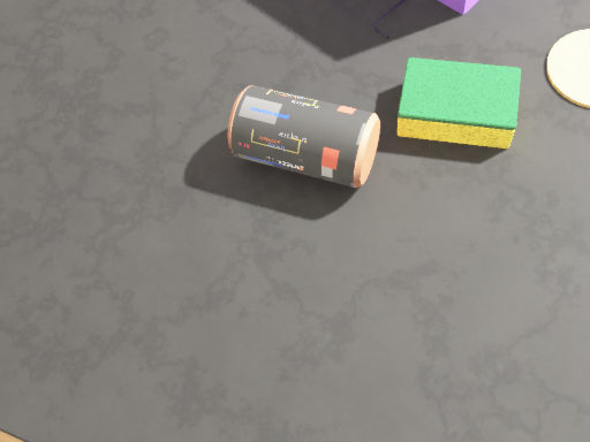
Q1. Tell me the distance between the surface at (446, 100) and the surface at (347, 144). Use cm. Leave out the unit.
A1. 10.9

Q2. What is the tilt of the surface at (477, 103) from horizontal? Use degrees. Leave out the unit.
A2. 0

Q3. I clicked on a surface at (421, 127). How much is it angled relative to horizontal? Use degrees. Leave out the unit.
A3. 89

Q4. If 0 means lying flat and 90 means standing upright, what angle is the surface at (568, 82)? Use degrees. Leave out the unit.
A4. 0

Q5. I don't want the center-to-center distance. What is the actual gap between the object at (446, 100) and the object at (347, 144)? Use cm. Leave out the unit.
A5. 1.9

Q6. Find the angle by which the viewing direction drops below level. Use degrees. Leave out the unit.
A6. 63

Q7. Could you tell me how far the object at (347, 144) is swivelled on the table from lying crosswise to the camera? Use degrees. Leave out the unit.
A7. 20

